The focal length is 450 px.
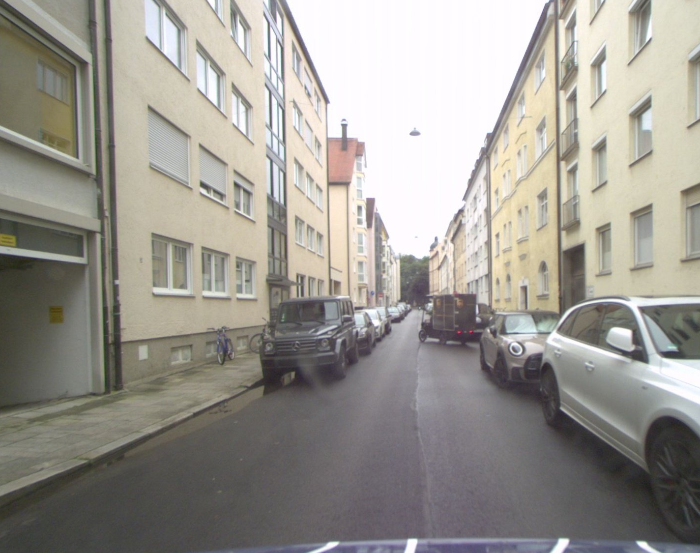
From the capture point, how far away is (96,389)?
835 centimetres

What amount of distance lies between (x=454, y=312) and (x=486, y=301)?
2253 cm

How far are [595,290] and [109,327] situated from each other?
13.4 meters

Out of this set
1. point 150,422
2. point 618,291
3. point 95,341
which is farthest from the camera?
point 618,291

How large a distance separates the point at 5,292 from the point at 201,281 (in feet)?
14.5

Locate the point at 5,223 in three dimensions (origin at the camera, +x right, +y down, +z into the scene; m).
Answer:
(-4.60, -0.67, 6.97)

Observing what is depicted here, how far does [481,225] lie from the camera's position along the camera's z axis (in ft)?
132

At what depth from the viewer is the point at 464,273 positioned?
186 ft

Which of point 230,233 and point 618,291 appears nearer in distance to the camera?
point 618,291

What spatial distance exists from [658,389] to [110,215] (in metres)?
9.26

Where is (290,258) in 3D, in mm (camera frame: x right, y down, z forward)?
(-2458, -727, 20847)

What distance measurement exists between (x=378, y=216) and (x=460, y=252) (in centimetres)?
1236

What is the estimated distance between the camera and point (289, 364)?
9.53 metres

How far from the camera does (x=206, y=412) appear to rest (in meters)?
7.98

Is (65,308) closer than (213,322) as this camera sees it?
Yes

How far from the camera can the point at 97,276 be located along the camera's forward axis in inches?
338

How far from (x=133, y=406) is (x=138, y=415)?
2.29 feet

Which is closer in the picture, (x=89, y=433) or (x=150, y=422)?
(x=89, y=433)

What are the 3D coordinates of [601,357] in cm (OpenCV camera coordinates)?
(249, 78, 403)

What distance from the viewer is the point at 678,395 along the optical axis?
269 centimetres

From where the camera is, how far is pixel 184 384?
34.4 feet

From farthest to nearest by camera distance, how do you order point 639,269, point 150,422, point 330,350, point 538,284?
point 538,284 > point 639,269 > point 330,350 > point 150,422

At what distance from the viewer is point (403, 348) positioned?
16821mm
